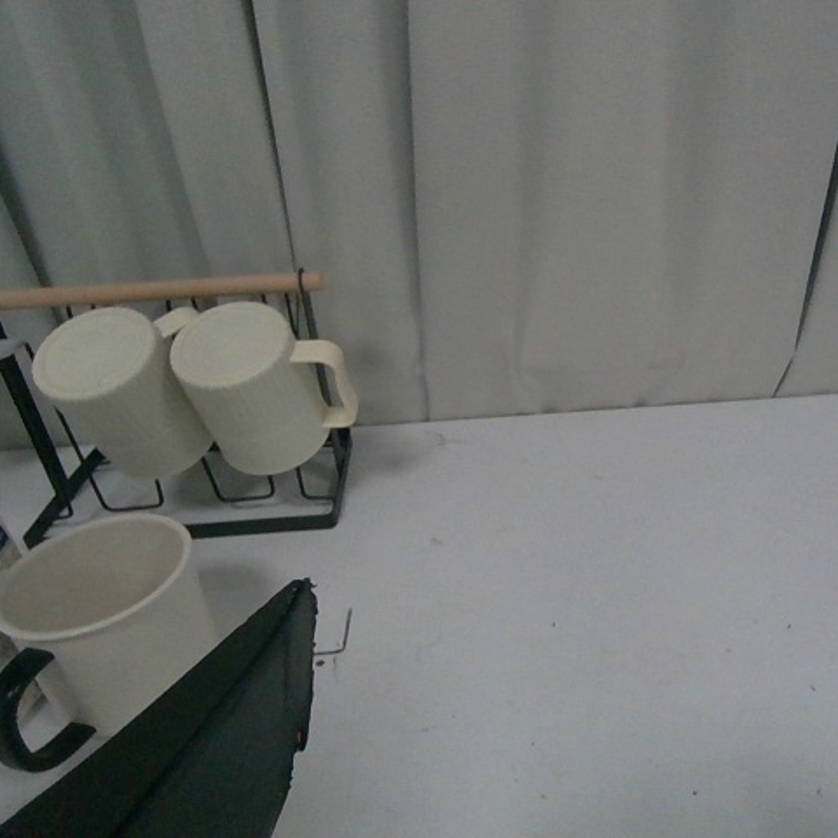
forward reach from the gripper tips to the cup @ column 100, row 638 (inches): 6
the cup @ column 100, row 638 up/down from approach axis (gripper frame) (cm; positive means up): -18
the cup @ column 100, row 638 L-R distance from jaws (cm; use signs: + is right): -20
